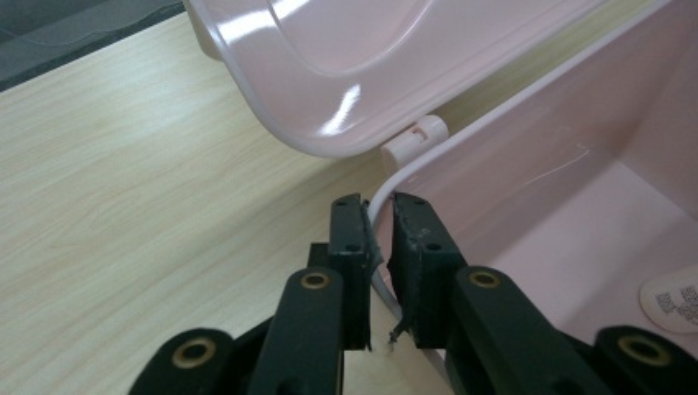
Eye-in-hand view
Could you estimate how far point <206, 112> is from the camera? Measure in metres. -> 0.282 metres.
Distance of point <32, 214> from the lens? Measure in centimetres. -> 24.5 centimetres.
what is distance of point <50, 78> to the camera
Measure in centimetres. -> 30.5 centimetres.
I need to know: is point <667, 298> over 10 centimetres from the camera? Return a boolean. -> True
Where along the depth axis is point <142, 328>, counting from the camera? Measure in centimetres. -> 20.8 centimetres.
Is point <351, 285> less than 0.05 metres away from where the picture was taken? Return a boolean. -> False
